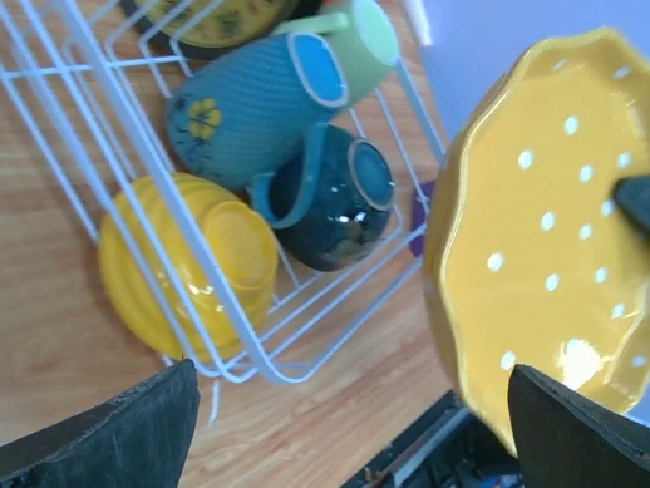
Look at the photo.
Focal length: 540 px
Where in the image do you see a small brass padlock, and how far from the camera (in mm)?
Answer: Not visible
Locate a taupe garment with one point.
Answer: Taupe garment not visible
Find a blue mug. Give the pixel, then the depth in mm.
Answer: x=249, y=107, 326 millimeters
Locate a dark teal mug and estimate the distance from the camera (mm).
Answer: x=336, y=213, 401 millimeters
